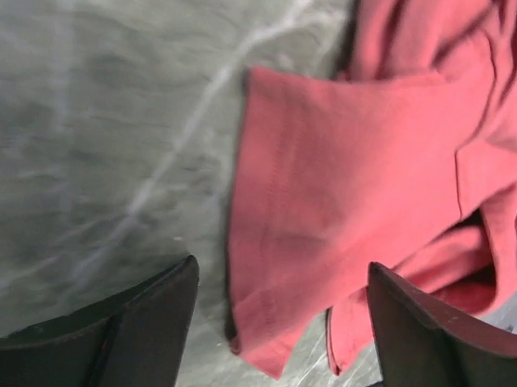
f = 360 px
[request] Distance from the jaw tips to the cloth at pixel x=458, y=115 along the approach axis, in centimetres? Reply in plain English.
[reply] The approach-axis offset between the TCP and the cloth at pixel x=458, y=115 is 5.3 centimeters.
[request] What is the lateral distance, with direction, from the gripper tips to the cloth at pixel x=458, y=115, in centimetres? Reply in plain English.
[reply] Measured sideways from the fingers, the position of the cloth at pixel x=458, y=115 is 7.4 centimeters right.
